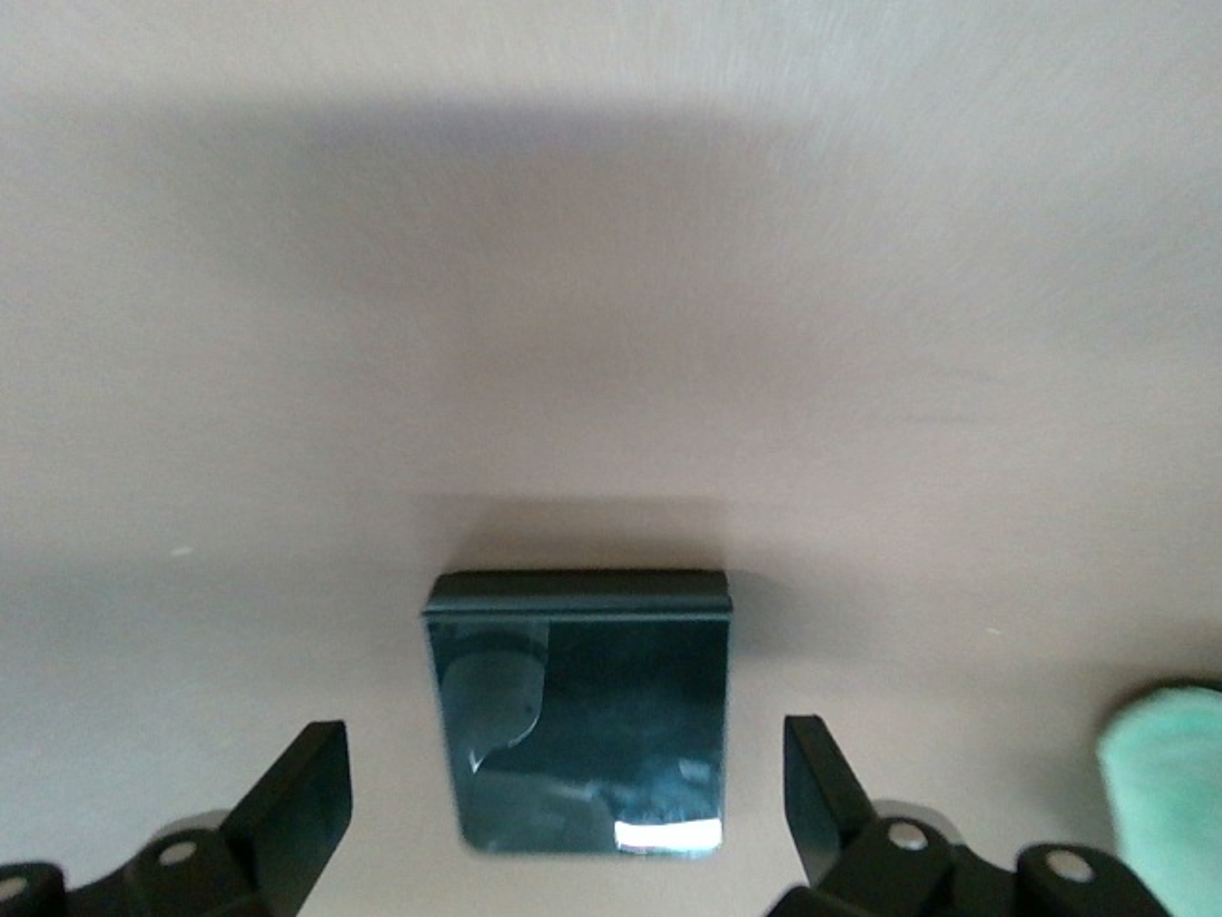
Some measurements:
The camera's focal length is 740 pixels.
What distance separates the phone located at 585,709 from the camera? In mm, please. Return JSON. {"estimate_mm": 170}
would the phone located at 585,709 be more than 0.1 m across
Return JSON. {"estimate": false}
